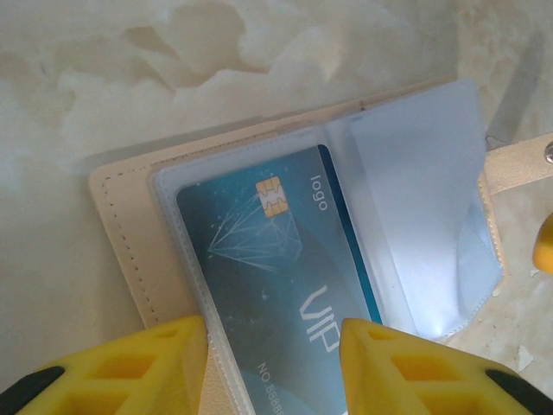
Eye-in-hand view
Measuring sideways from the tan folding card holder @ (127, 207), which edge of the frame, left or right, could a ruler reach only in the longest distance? right
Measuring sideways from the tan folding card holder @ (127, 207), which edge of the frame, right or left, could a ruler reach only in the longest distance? right
